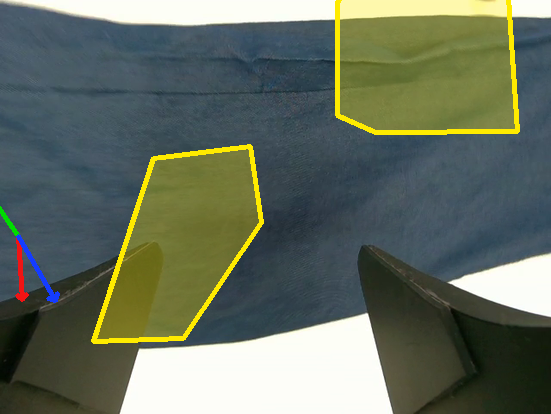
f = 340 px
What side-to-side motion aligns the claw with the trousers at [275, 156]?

right by 0.8 cm

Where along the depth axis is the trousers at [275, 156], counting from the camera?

23.5 cm

